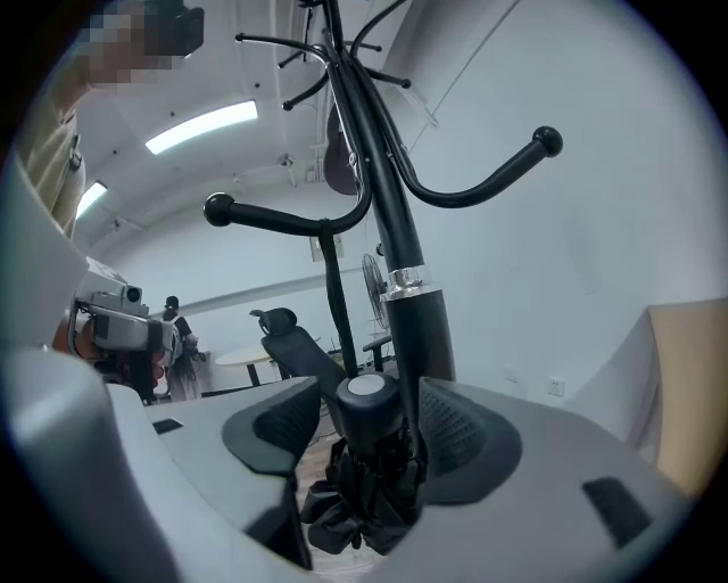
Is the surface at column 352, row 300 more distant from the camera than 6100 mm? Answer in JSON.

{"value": false}

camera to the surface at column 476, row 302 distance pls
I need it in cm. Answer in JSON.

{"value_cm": 100.8}

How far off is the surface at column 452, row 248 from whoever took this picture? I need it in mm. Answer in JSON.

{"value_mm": 1137}

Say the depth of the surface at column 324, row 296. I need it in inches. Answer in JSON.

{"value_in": 100.3}

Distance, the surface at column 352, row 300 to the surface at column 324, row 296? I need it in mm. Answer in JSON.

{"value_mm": 419}

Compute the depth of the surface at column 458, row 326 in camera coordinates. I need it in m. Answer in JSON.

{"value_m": 1.200}

